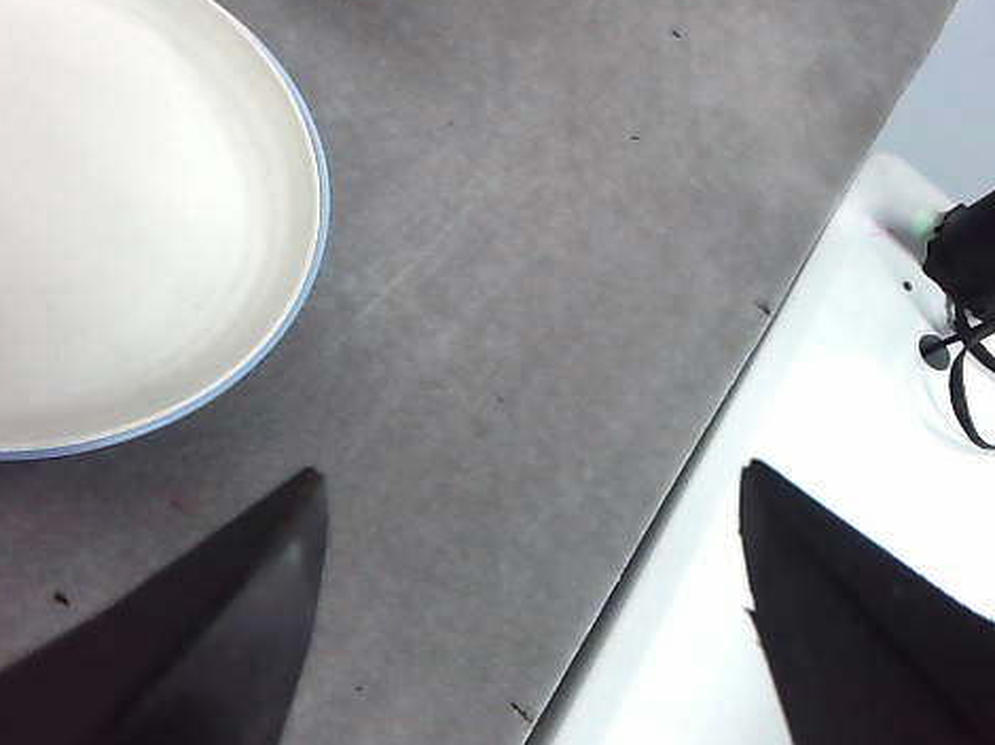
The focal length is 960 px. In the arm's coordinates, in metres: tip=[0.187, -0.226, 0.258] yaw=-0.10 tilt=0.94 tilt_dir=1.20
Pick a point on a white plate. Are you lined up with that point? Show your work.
White plate: pixel (89, 176)
Spot straight below the gripper: (289, 699)
Offset right in the picture ≈ -0.096 m
Offset up in the picture ≈ 0.165 m
Picture right, in the arm's axes = (cos(yaw), sin(yaw)) = (cos(-0.10), sin(-0.10)) = (0.995, -0.100)
Picture up, in the arm's axes = (-sin(yaw), cos(yaw)) = (0.100, 0.995)
Move = offset right × picture right + offset up × picture up = -0.096 × (0.995, -0.100) + 0.165 × (0.100, 0.995) = (-0.079, 0.174) m
Target = tip + move = (0.187, -0.226) + (-0.079, 0.174) = (0.108, -0.052) m
Length of the move = √((-0.079)² + 0.174²) = 0.191 m
Lined up (within 0.02 m)? 0.191 ≥ 0.02, so no
